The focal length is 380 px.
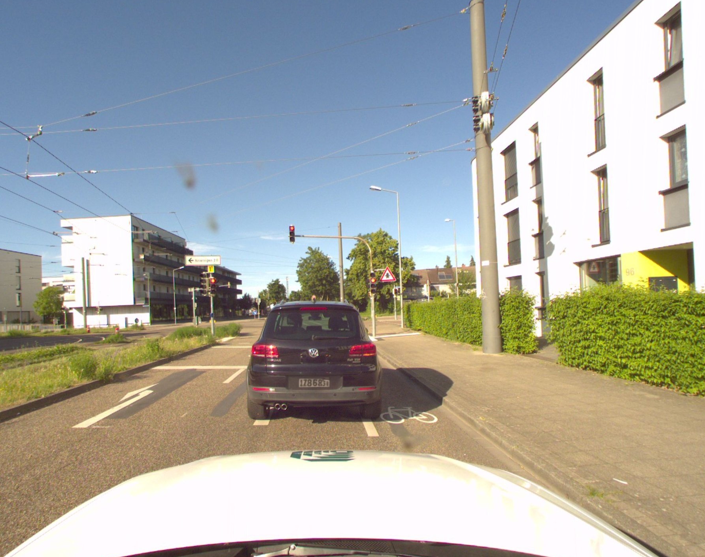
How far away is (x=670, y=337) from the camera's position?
6.22 metres

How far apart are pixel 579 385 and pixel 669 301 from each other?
176 centimetres

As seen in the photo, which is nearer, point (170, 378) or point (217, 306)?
point (170, 378)

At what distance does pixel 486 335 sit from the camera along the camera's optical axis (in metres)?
11.1

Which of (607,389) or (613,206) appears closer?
(607,389)

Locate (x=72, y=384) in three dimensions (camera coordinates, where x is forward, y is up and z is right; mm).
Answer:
(6738, -2001, -5398)

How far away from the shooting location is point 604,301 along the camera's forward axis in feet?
23.8

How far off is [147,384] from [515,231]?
16032 millimetres

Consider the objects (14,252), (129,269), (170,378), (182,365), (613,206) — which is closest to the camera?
(170,378)

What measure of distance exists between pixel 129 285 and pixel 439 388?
58429 millimetres

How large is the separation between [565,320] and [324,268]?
61.7 m

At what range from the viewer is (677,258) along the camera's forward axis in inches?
446

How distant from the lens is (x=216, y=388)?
23.2 ft

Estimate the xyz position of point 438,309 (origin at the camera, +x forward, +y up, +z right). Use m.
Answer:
(16.43, -1.32, 3.48)

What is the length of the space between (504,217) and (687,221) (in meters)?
8.84

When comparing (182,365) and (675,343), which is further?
(182,365)

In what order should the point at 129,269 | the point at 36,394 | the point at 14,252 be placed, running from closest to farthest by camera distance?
the point at 36,394
the point at 129,269
the point at 14,252

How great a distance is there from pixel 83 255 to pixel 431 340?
58167mm

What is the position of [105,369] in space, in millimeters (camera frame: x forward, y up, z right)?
(8200, -2066, -5727)

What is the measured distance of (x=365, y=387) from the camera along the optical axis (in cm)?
475

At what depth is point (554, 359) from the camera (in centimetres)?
925

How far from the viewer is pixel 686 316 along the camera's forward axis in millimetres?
5949

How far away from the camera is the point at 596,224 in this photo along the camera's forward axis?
42.3ft
